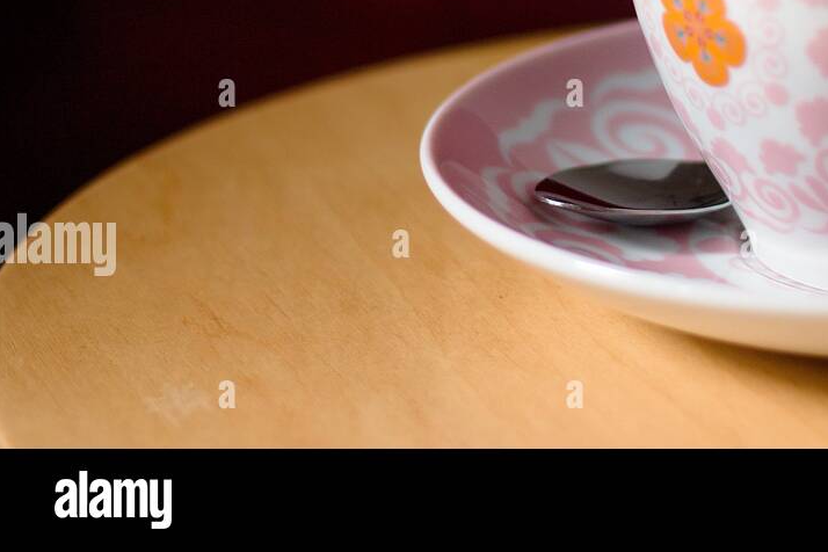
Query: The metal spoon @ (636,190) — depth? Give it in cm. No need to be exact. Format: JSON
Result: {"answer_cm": 43}
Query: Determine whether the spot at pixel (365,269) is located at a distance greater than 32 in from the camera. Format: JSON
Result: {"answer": false}
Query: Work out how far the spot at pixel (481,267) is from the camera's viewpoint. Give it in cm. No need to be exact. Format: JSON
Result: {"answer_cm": 43}
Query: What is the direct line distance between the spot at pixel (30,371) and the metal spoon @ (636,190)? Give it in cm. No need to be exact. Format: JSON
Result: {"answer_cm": 11}
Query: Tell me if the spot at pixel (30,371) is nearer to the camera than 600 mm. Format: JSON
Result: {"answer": true}
